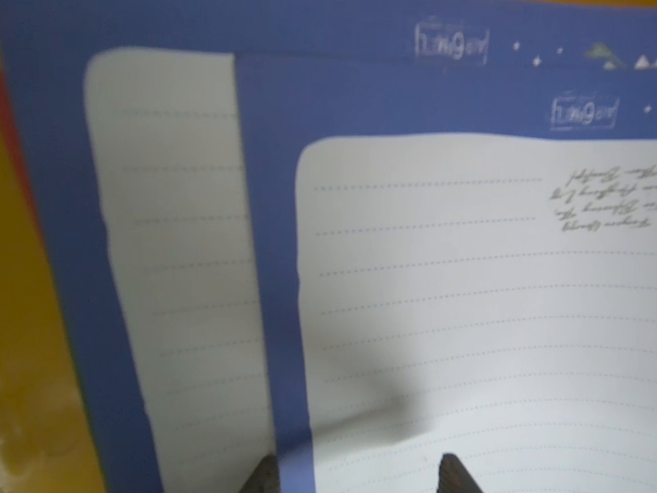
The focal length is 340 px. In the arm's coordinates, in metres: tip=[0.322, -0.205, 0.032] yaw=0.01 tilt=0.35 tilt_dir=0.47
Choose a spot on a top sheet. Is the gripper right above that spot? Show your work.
Top sheet: at (561, 341)
Where the gripper would land: (356, 459)
Offset right in the image ~ 0.061 m
Offset up in the image ~ 0.028 m
Image right, in the arm's axes = (cos(yaw), sin(yaw)) = (cos(0.01), sin(0.01)) = (1.000, 0.010)
Image up, in the arm's axes = (-sin(yaw), cos(yaw)) = (-0.010, 1.000)
Move = offset right * image right + offset up * image up = 0.061 * (1.000, 0.010) + 0.028 * (-0.010, 1.000) = (0.061, 0.029) m
New position = tip + move = (0.322, -0.205) + (0.061, 0.029) = (0.383, -0.176) m
Length of the move = sqrt(0.061**2 + 0.029**2) = 0.068 m
Lined up (within 0.02 m)? 0.068 >= 0.02, so no
